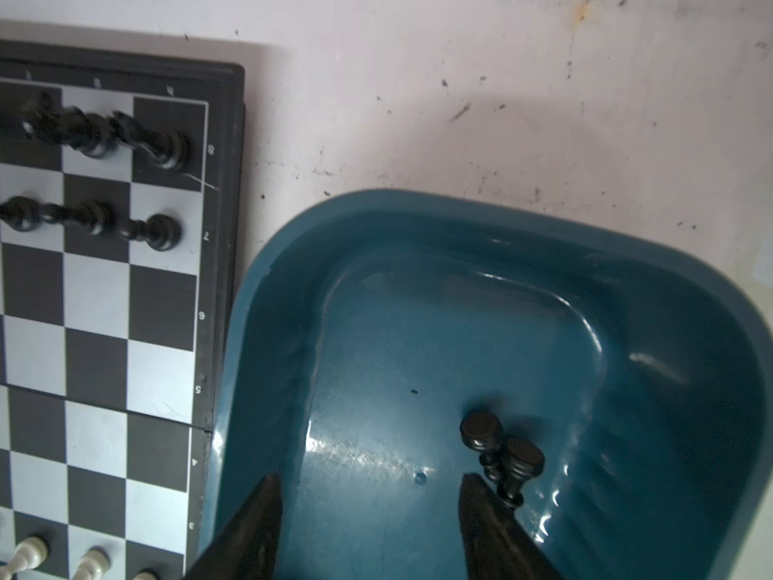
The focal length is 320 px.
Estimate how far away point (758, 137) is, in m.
0.14
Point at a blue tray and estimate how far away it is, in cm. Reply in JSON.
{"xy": [416, 307], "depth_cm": 15.9}
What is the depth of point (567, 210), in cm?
14.9
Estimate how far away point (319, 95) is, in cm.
15.5
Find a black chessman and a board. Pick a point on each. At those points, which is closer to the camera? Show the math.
Black chessman: pixel (65, 119), depth: about 13.3 cm
Board: pixel (71, 335), depth: about 16.7 cm
Compare the depths: 13.3 < 16.7
Closer to the camera: black chessman
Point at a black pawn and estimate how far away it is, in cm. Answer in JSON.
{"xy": [158, 230], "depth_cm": 14.4}
